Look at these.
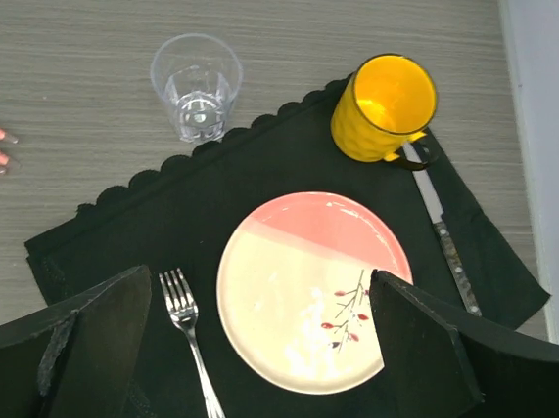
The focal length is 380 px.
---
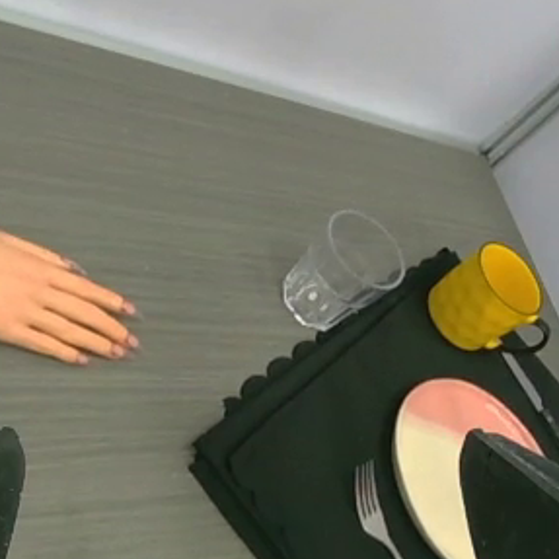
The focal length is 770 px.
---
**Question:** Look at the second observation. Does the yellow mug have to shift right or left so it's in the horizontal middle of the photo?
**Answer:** left

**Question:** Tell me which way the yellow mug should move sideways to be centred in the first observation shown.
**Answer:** left

